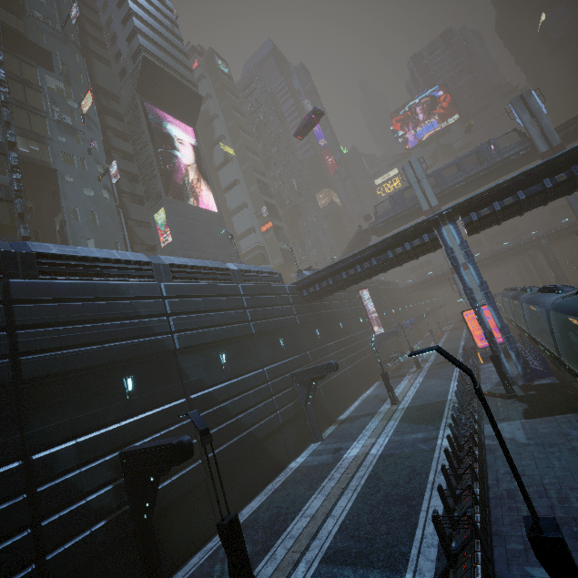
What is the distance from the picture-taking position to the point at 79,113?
30297 mm

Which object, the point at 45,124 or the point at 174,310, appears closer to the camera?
the point at 174,310

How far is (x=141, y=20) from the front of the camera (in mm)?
38075

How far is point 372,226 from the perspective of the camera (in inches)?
1856

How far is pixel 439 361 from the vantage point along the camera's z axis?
33015 mm

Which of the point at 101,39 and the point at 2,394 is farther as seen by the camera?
the point at 101,39

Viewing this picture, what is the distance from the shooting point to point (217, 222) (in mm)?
39342

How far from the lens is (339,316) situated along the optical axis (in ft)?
106

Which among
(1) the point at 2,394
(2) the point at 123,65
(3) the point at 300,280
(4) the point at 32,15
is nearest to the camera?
(1) the point at 2,394

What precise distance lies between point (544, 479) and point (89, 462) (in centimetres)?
1537

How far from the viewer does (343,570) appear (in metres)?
8.56

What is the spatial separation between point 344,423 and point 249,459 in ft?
29.9

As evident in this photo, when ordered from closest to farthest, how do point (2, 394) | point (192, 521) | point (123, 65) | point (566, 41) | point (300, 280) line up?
1. point (2, 394)
2. point (192, 521)
3. point (300, 280)
4. point (123, 65)
5. point (566, 41)

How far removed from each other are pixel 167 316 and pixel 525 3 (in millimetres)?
124233

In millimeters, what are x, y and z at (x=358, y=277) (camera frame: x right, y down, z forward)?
(5716, -1001, 23985)

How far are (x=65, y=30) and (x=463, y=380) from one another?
53575 millimetres

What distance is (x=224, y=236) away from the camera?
39469mm

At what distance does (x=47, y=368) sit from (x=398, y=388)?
2628 centimetres

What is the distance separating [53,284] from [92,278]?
5.83 ft

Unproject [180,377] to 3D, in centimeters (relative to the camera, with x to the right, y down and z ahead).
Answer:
(-536, 436, 1446)

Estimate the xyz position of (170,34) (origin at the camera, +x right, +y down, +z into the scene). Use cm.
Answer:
(-1741, -3762, 4288)

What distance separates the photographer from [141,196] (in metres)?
34.8

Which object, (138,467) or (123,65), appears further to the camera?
(123,65)
